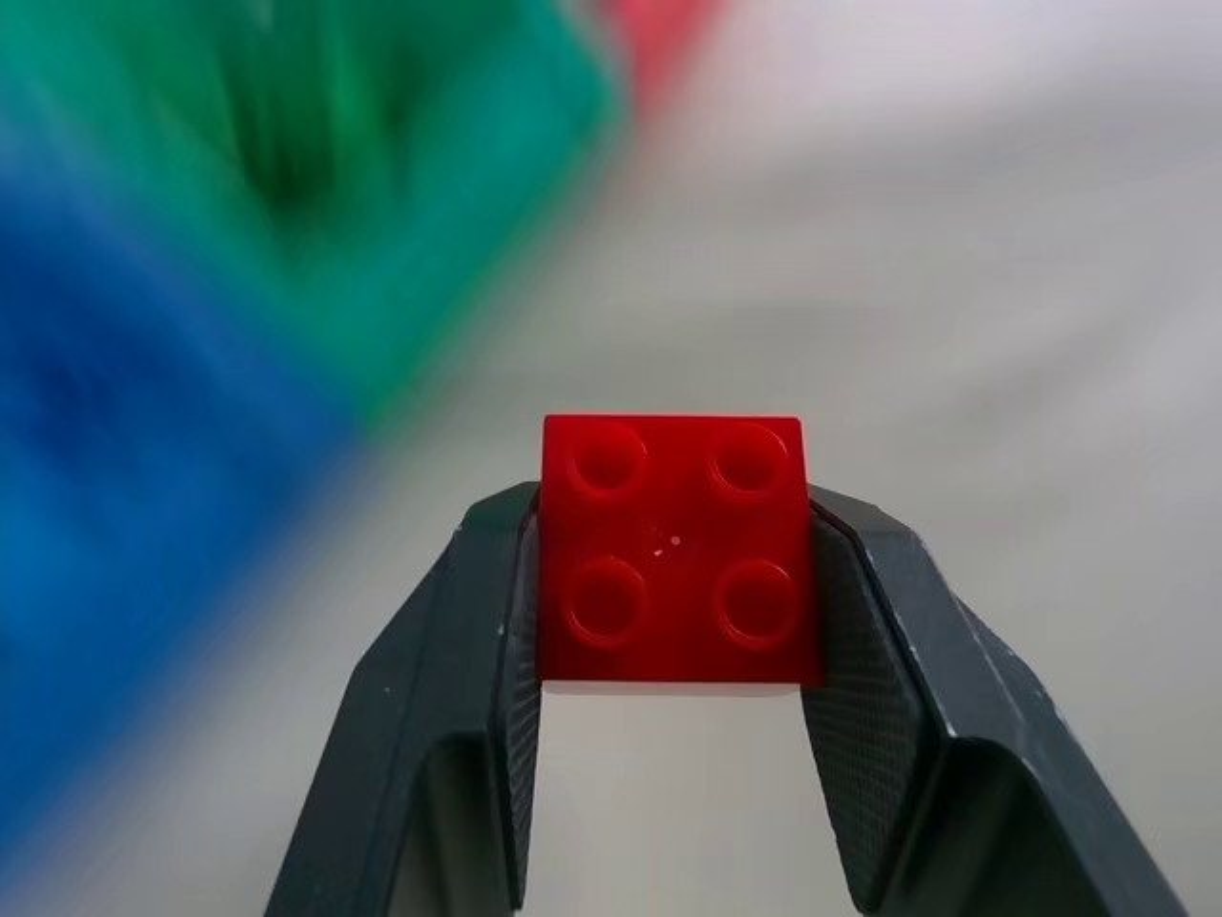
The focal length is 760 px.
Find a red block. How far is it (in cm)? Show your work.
Position in the image: (676, 549)
Endpoints: (679, 683), (682, 416)
Size in pixels = √((682 - 679)² + (683 - 416)²) = 267 px
Physical size ≈ 3.1 cm
Distance = focal length × physical size / size in pixels = 760 × 3.1 / 267 = 8.8 cm
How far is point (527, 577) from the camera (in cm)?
8.1
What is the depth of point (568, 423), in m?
0.09
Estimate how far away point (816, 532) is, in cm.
8.6
